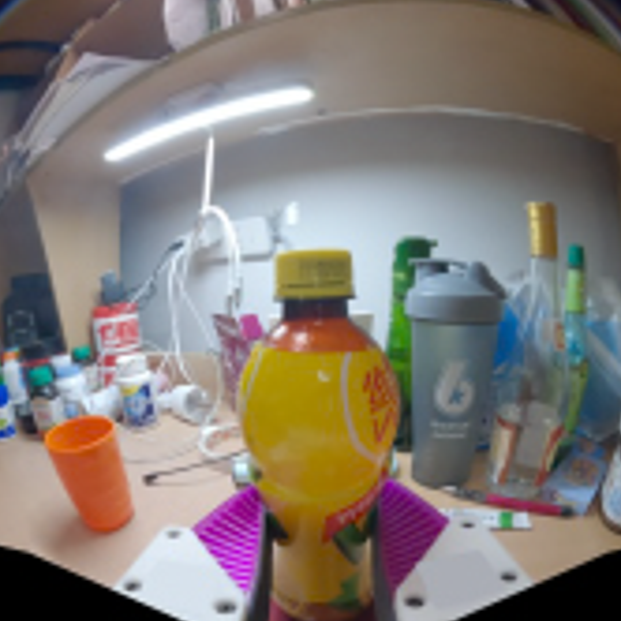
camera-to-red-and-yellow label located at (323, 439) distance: 82 millimetres.
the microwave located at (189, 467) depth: Not in this picture.
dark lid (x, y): (454, 282)
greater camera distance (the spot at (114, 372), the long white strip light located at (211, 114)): The spot at (114, 372).
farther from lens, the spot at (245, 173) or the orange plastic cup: The spot at (245, 173).
